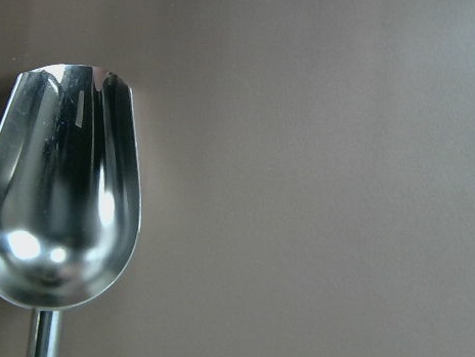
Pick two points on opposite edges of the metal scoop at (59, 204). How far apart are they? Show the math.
Actual size ≈ 14.7 cm
Endpoints: (28, 307), (101, 69)
Size in the image = √((101 - 28)² + (307 - 69)²) = 249 px
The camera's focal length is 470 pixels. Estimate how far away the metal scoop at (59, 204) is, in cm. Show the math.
Depth = focal length × actual size / size in the image = 470 × 14.7 / 249 = 27.7 cm
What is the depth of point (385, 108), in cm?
32.9
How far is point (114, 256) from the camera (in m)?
0.289
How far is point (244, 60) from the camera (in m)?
0.321
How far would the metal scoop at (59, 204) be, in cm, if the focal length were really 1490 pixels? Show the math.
Depth = focal length × actual size / size in the image = 1490 × 14.7 / 249 = 88.0 cm
